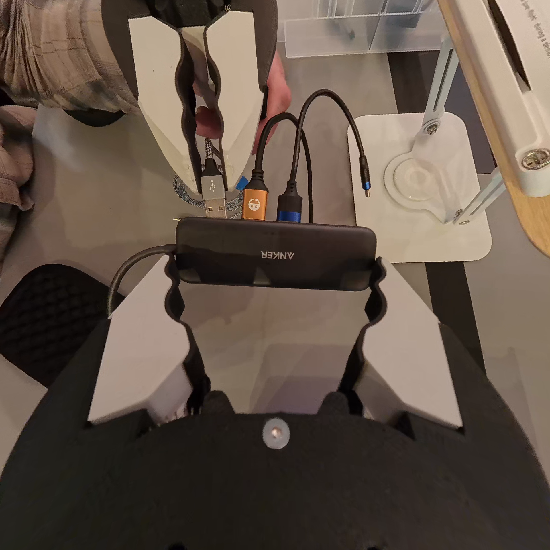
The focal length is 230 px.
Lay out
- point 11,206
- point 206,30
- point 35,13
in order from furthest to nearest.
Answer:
point 11,206, point 35,13, point 206,30

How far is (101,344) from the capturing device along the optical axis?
0.073 metres

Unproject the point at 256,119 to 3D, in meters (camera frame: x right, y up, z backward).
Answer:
(-0.011, 0.088, -0.131)

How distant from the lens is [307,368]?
27.6 centimetres

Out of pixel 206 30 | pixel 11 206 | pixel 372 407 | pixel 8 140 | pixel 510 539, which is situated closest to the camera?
pixel 510 539

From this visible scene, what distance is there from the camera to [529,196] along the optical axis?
143 mm

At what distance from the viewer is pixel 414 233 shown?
0.302 meters

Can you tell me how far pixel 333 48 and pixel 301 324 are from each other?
431mm

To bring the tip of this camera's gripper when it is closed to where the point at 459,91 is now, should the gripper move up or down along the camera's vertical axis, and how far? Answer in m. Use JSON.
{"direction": "up", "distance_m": 0.263}

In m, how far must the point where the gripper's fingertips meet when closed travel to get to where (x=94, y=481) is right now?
0.127

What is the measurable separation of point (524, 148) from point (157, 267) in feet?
0.688

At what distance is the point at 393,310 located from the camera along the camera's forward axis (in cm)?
8.8

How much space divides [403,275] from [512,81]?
198 millimetres

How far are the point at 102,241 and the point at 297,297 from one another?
283mm

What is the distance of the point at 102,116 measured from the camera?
1.141 ft

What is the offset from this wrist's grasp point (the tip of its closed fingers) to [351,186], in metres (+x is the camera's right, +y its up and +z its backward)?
(0.107, 0.110, -0.172)

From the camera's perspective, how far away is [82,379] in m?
0.064

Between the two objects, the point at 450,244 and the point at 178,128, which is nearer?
the point at 178,128

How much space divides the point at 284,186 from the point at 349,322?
0.675 feet

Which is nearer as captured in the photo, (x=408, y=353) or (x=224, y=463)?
(x=224, y=463)

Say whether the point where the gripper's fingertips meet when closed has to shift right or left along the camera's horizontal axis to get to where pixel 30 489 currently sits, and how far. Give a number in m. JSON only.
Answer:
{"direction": "left", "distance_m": 0.048}

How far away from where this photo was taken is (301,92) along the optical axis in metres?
0.363

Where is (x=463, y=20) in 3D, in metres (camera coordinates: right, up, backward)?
(0.126, 0.171, -0.154)

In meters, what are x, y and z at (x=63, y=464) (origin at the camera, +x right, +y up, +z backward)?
(-0.044, -0.039, -0.048)

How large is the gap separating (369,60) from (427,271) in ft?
1.148

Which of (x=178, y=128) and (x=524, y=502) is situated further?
(x=178, y=128)

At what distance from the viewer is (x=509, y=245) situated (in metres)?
0.297
